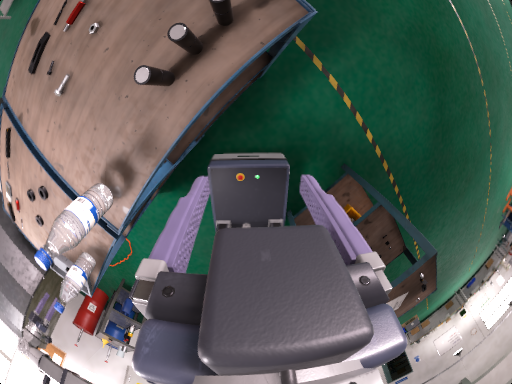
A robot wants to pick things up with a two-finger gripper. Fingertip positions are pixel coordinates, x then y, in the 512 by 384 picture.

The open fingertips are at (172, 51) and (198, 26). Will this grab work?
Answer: Yes

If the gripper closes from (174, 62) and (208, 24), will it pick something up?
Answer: Yes

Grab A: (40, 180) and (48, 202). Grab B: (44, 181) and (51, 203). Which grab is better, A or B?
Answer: A

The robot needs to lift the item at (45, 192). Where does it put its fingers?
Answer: [[39, 182], [49, 201]]

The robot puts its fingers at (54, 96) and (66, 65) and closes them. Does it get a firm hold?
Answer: No

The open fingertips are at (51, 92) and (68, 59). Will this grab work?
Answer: No

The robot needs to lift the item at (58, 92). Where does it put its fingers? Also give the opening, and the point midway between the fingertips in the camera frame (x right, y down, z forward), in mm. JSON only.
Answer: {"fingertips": [[58, 101], [71, 70]], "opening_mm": 75, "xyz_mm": [-389, -215, 205]}

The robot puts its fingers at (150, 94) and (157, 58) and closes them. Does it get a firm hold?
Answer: Yes

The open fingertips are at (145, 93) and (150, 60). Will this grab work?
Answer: Yes

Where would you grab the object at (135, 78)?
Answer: [[149, 92], [157, 60]]

